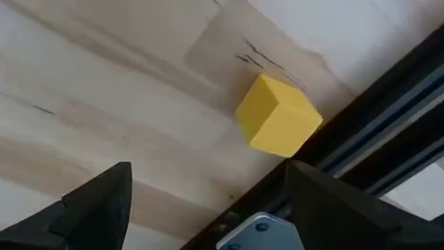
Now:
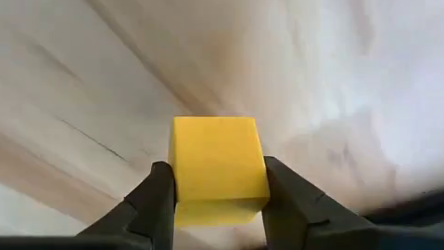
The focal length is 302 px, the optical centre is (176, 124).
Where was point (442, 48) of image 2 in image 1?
out of view
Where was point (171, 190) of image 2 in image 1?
on the gripper
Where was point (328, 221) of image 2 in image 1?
on the gripper
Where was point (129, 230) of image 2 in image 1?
on the gripper
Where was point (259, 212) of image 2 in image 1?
on the gripper
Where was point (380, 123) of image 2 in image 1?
[264, 11]
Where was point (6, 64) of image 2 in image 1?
out of view
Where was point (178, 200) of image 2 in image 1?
moved
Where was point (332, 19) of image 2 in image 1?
out of view
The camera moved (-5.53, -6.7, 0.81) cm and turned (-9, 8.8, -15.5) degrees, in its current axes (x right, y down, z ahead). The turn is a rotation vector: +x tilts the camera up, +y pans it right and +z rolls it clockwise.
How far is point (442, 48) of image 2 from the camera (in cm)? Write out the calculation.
Same point in image 1: out of view, so can't triangulate
Depth ~ 10.7 cm
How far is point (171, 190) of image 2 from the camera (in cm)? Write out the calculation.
Same point in image 1: it moves with the camera, so can't triangulate
Depth ~ 8.9 cm
